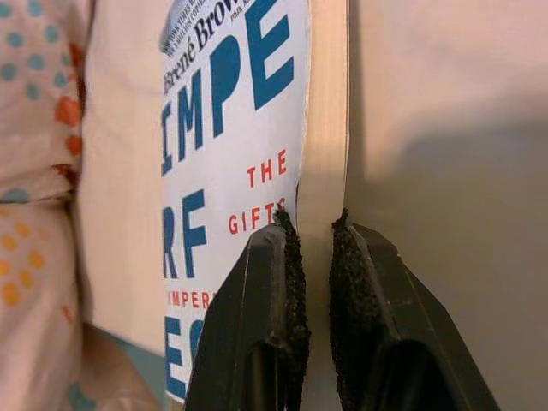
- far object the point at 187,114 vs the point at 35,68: point at 35,68
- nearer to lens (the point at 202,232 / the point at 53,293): point at 202,232
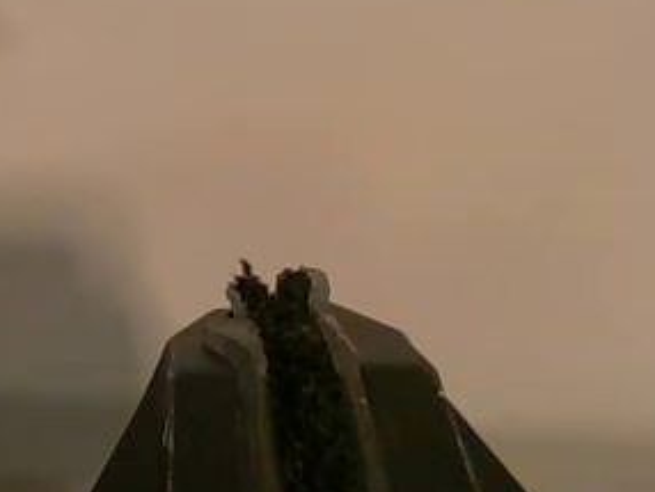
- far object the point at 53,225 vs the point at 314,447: point at 53,225
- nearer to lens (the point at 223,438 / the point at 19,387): point at 223,438
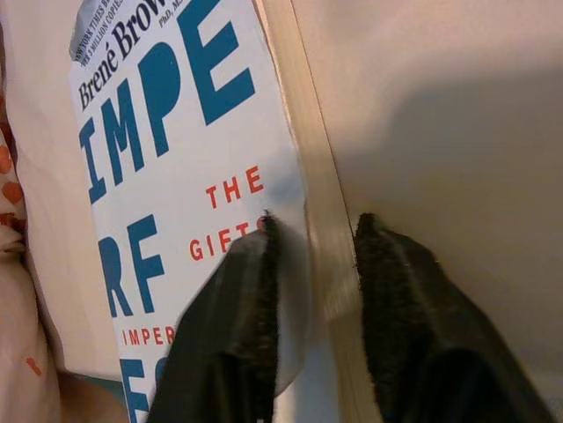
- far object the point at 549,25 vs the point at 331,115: point at 331,115
